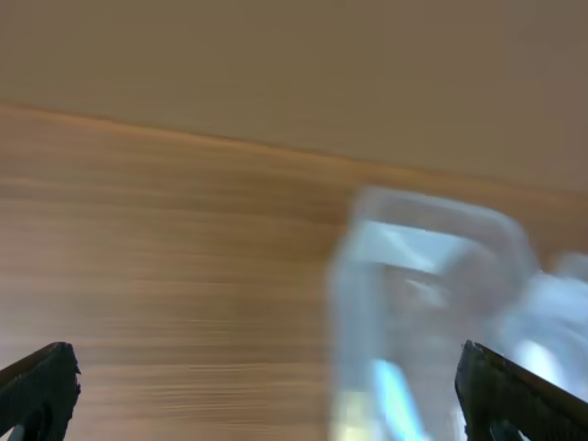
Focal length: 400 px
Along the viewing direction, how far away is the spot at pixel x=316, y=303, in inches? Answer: 13.6 in
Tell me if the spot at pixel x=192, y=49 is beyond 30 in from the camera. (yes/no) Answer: no
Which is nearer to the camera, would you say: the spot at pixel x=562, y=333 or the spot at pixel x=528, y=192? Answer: the spot at pixel x=562, y=333
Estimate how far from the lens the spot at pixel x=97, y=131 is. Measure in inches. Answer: 15.5 in
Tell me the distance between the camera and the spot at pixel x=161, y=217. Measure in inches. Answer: 14.0 in
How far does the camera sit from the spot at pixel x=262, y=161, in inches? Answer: 16.8 in
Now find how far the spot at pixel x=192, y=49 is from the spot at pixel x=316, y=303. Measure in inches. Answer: 9.7 in
